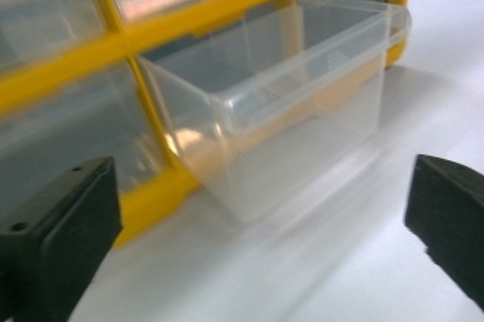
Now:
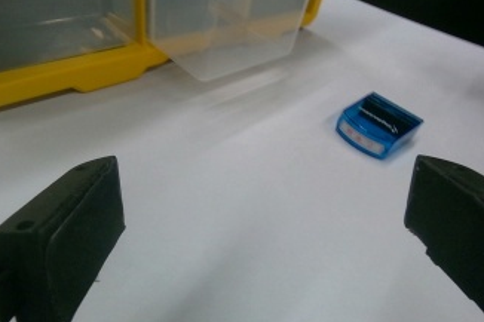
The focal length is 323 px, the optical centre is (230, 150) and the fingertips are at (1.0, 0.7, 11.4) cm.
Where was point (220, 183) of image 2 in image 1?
out of view
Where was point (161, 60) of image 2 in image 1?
[197, 183]
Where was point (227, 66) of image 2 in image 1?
[280, 190]
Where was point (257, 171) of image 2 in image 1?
out of view
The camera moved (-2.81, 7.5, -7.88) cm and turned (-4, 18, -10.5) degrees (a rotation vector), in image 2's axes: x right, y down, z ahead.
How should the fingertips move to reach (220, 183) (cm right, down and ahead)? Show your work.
In image 1: out of view, so can't triangulate
Estimated depth ≈ 20.9 cm
Right of the camera = (x - centre x) × depth / focal length = (220 - 230) × 20.9 / 323 = -0.6 cm
Down from the camera = (y - centre y) × depth / focal length = (183 - 150) × 20.9 / 323 = 2.1 cm
Offset = (right, down, depth) - fingertips = (-0.6, 2.1, 20.9) - (1.0, 0.7, 11.4) = (-1.6, 1.4, 9.5) cm
Would closing now pinch that exact spot? no
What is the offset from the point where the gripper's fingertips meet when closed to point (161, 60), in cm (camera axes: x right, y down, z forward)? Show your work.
In image 1: (197, 183)
Lens distortion: small
With the camera's turn undone = (197, 183) rotated by (4, -18, 10.5) degrees = (84, 145)
Shift in y = 145 - 60 = 85 px
Pixels from centre = 145 - 150 = -5 px
Depth = (focal length × move down - pixels from centre × move ahead) / shift = (323 × 7.5 - (-5) × (-7.88)) / 85 = (2422.5 - 39.4) / 85 = 2383.1 / 85 = 28.0 cm
Right of the camera = (x - centre x) × depth / focal length = (161 - 230) × 28.0 / 323 = -6.0 cm
Down from the camera = (y - centre y) × depth / focal length = (60 - 150) × 28.0 / 323 = -7.8 cm
Offset = (right, down, depth) - fingertips = (-6.0, -7.8, 28.0) - (1.0, 0.7, 11.4) = (-7.0, -8.5, 16.6) cm
Would closing now pinch that exact spot? no
